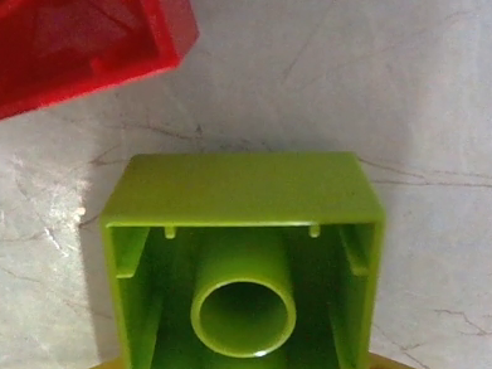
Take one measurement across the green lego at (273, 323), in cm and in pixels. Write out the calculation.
True size ~ 3.2 cm
Edges: (117, 323), (370, 323)
Size in pixels = 370 - 117 = 253 px
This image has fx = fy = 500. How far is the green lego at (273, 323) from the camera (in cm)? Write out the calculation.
Distance from the camera = focal length * true size / size in pixels = 500 * 3.2 / 253 = 6.3 cm
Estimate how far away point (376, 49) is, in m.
0.068
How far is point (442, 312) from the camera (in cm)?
8.7
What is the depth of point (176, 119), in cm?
7.3
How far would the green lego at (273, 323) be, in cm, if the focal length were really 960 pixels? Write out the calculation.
Distance from the camera = focal length * true size / size in pixels = 960 * 3.2 / 253 = 12.1 cm
